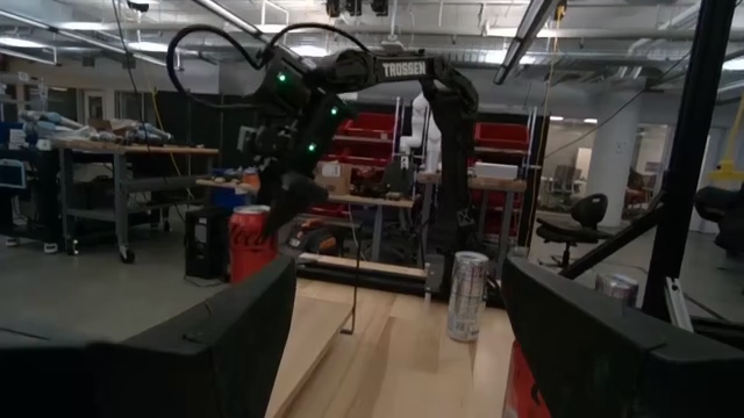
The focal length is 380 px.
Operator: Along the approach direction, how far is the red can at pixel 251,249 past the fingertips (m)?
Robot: 0.373
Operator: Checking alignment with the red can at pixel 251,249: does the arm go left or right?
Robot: left
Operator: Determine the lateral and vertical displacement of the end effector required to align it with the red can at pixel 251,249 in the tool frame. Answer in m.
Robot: 0.181 to the left, 0.168 down
